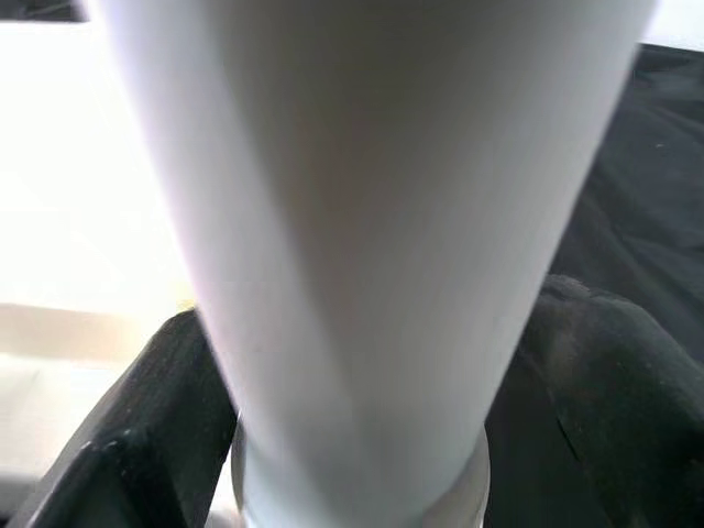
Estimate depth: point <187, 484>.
About 6 centimetres.
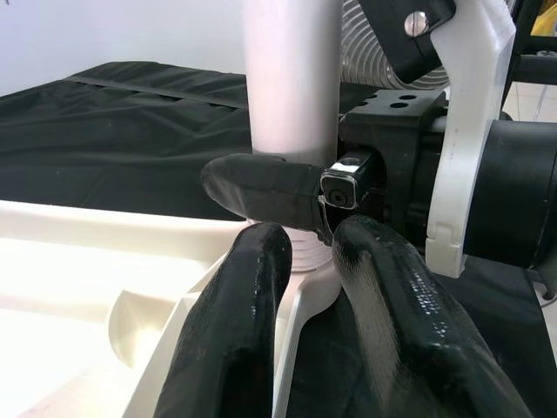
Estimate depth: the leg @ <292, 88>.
About 13 centimetres.
